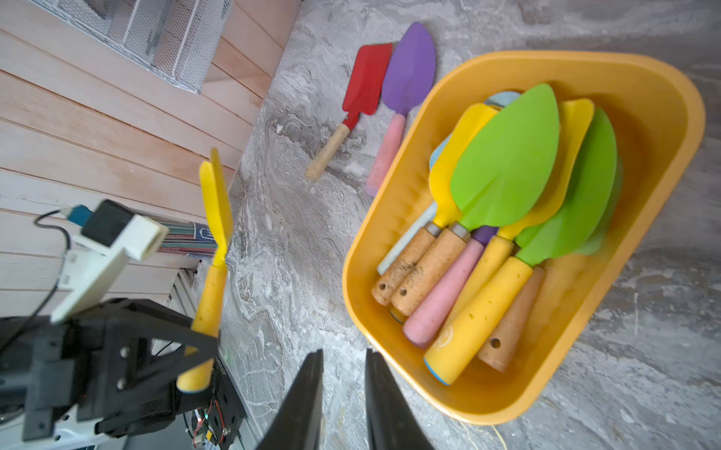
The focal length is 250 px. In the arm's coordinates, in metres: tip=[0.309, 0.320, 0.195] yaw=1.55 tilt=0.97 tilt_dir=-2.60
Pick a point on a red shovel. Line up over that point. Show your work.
Red shovel: pixel (361, 99)
Where the gripper would land: (449, 338)
Gap right in the image ≈ -0.103 m
Gap up in the image ≈ 0.290 m
Image right, in the arm's axes = (cos(yaw), sin(yaw)) = (cos(1.55), sin(1.55)) = (0.021, 1.000)
Image up, in the arm's axes = (-sin(yaw), cos(yaw)) = (-1.000, 0.021)
Move = gap right × image right + gap up × image up = -0.103 × (0.021, 1.000) + 0.290 × (-1.000, 0.021) = (-0.292, -0.097) m
Goal = tip + move = (0.309, 0.320) + (-0.292, -0.097) = (0.017, 0.223) m
Distance to move = √((-0.292)² + (-0.097)²) = 0.308 m
Already lined up (within 0.02 m)? 0.308 ≥ 0.02, so no
